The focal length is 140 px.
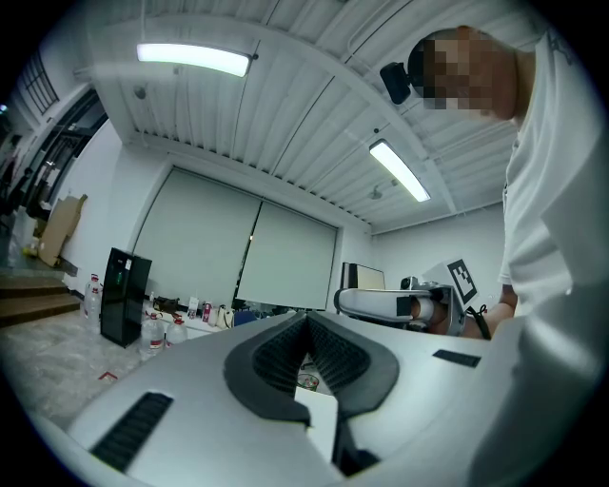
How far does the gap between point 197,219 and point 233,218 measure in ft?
2.07

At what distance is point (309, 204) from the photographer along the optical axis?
2854 mm

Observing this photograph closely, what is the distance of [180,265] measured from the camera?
185.4 cm

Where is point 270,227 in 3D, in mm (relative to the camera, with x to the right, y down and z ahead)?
(-660, -291, 2714)

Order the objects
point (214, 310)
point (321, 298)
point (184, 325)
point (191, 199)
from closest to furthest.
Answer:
1. point (184, 325)
2. point (214, 310)
3. point (191, 199)
4. point (321, 298)

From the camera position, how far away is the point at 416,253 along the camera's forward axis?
8.926 ft

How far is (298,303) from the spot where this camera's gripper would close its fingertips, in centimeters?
290.1

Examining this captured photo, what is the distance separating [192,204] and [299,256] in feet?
7.29

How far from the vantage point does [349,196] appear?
8.969 feet

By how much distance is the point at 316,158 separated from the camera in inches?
78.14

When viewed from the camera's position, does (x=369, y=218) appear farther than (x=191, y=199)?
Yes

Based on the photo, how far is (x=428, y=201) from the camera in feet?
7.24

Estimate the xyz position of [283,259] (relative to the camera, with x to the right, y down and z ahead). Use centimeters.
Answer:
(-42.3, 31.6, 274.0)

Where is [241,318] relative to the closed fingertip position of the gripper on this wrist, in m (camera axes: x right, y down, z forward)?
(-0.696, 0.762, 1.263)

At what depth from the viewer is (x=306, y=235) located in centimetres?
308.3

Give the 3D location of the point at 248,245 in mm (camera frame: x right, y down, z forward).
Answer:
(-1002, 54, 2465)

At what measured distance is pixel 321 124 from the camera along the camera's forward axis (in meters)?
1.43

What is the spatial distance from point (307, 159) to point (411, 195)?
1.97m

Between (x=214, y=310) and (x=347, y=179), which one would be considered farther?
(x=347, y=179)

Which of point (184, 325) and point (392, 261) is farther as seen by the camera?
point (392, 261)

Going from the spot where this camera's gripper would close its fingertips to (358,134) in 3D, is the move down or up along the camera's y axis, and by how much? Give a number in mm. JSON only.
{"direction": "up", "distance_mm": 1385}

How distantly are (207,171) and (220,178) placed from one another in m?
0.26

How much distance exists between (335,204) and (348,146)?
4.934 feet

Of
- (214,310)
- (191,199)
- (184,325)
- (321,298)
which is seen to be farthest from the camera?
(321,298)

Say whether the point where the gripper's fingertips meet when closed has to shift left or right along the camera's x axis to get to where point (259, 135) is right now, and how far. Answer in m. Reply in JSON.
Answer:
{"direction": "left", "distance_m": 0.653}

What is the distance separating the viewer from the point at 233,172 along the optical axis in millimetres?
2229

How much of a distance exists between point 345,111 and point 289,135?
782 mm
